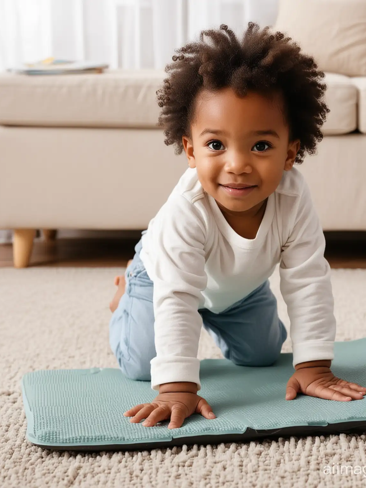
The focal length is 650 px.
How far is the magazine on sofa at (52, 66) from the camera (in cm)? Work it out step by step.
Edges: (7, 69), (108, 66)
Actual size ≈ 27.7 cm
Size in the image = √((108 − 7)² + (69 − 66)²) = 101 px
Distance from the camera = focal length × actual size / size in the image = 650 × 27.7 / 101 = 178.3 cm
